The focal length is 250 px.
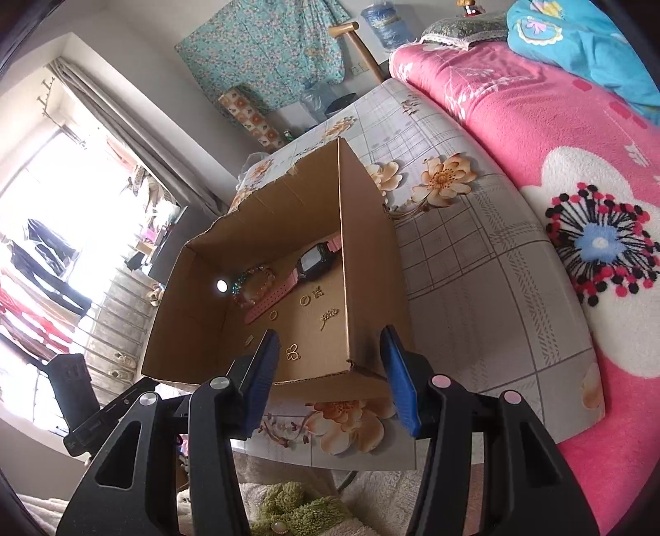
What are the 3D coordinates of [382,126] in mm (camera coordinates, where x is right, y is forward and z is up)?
(108, 426, 284)

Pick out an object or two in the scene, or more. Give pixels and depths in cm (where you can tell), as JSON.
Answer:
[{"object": "pink flowered blanket", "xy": [556, 164]}, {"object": "open cardboard box", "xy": [371, 288], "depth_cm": 15.6}, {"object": "pink-strapped watch", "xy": [312, 262], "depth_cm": 31.1}, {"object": "long bead bracelet", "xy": [253, 280]}]

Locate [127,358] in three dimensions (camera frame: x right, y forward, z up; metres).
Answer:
(-1.940, 1.789, -0.830)

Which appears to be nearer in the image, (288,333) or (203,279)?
(288,333)

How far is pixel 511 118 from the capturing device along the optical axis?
0.210m

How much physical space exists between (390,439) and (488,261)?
168 millimetres

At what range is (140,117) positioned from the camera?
48.63 inches

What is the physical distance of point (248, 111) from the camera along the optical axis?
1.690m

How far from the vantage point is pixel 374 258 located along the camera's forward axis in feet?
0.599

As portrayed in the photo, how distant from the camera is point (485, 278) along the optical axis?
178mm

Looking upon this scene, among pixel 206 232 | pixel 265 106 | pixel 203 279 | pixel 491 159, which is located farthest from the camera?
pixel 265 106

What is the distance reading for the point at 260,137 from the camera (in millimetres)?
1887

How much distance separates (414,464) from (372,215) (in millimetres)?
216

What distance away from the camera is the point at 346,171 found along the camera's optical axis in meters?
0.210

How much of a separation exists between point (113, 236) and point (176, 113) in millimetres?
1488

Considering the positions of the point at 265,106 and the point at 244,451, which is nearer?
the point at 244,451

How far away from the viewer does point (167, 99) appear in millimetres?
1288

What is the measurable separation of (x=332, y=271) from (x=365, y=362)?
0.653 feet
